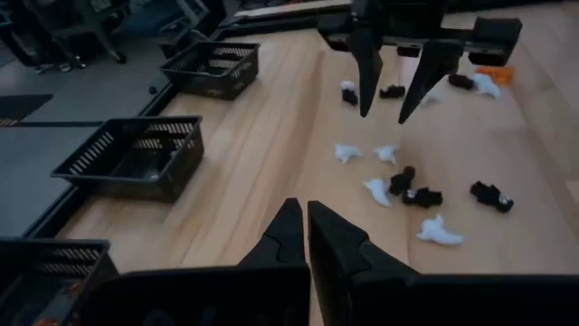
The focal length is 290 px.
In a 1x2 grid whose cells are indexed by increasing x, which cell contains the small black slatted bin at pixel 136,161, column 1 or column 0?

Column 0.

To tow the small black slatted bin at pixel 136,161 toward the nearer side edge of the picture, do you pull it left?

Yes.

